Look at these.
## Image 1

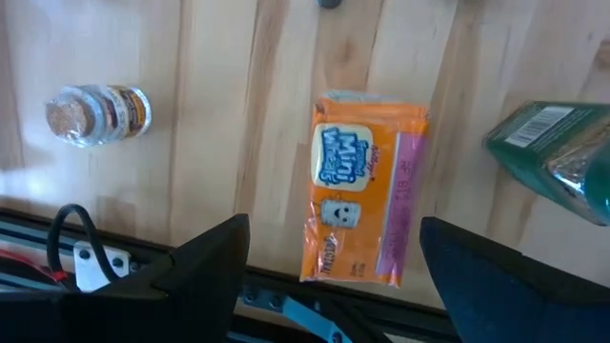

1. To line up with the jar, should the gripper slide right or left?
left
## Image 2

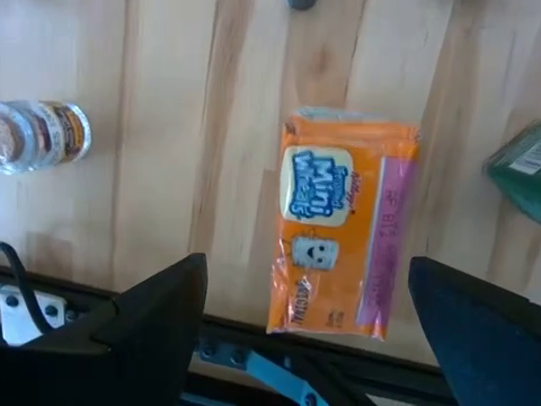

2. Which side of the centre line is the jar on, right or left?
left
